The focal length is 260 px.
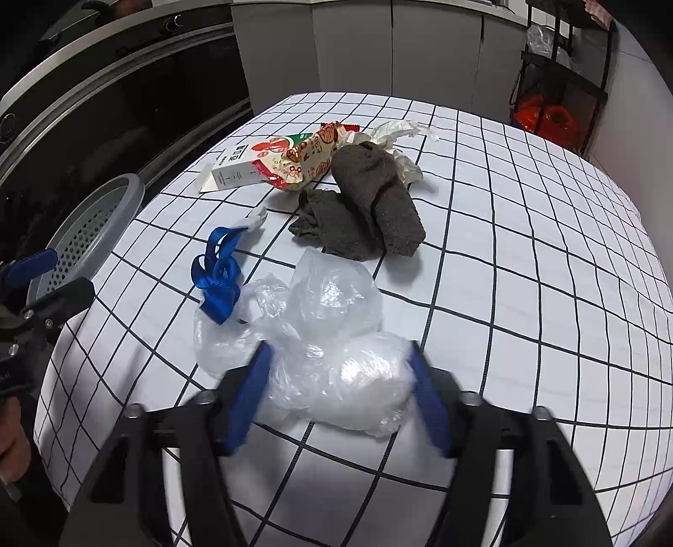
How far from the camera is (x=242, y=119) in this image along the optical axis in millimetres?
669

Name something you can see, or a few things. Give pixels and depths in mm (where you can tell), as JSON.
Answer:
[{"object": "plastic film", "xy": [320, 337]}, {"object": "grey cloth", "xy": [370, 202], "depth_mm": 136}]

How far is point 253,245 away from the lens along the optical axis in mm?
182

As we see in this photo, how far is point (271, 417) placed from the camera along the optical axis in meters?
0.11

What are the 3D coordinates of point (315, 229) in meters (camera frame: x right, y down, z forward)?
(-0.015, -0.038, 0.170)

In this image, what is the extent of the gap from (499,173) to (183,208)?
1.107 ft

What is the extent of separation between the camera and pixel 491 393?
0.368 feet

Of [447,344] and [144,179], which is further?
[144,179]

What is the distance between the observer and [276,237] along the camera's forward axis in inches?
7.27

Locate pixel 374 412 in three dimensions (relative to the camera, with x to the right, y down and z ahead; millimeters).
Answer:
(15, 51, 96)

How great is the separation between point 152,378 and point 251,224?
13.1 centimetres

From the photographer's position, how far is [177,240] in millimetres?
196

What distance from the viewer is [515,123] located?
2.068 ft

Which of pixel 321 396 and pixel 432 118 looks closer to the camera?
pixel 321 396

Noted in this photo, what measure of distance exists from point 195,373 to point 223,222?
12.8cm

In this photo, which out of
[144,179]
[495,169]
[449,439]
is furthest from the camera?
[144,179]

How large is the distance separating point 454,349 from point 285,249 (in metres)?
0.13

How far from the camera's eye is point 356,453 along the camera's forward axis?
0.10 meters
